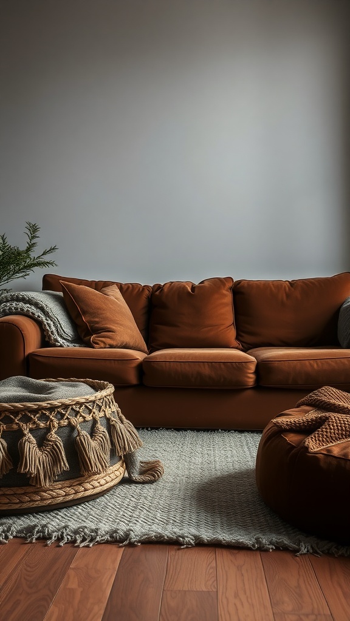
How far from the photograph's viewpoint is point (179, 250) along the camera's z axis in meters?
3.82

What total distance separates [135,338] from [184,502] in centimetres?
146

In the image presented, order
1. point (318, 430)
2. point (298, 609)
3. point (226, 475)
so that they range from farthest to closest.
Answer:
point (226, 475) → point (318, 430) → point (298, 609)

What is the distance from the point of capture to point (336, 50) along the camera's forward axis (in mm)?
3750

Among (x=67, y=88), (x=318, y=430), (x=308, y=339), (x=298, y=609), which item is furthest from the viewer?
(x=67, y=88)

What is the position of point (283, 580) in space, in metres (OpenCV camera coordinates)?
(0.26, 0.65, 1.28)

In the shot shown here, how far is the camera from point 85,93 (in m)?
3.87

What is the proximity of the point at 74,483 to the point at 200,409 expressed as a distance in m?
1.10

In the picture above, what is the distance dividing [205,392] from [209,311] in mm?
729

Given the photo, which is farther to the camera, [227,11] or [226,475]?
[227,11]

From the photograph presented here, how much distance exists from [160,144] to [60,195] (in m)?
0.82

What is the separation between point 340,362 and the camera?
8.54 ft

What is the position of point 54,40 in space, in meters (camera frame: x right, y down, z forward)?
(-0.88, -1.97, 3.87)

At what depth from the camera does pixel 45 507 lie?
167 cm

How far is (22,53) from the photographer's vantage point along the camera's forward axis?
12.8 feet

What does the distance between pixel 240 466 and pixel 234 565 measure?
2.57 ft

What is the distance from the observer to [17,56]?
12.8 ft

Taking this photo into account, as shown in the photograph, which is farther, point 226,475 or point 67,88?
point 67,88

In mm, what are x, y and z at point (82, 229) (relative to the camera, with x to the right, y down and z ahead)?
(-675, -591, 3859)

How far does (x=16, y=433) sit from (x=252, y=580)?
0.83 meters

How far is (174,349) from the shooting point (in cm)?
300

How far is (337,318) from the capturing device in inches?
129

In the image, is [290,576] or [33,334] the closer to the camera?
[290,576]
